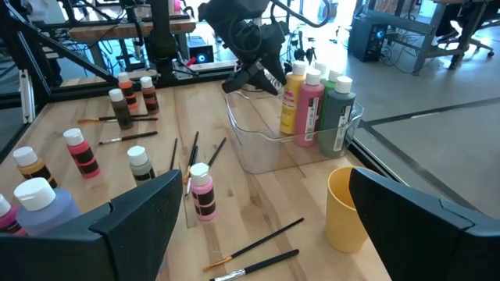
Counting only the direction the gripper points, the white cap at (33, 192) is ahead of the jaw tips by 11.6 centimeters.
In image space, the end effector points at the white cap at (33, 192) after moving down.
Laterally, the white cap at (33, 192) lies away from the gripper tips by 22.2 centimeters to the left.
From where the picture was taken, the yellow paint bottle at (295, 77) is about 52.1 centimeters away.
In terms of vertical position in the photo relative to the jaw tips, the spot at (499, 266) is further down.
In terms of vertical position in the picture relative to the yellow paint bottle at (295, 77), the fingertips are further down.
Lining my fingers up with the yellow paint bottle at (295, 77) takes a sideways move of 8.5 centimeters to the right.
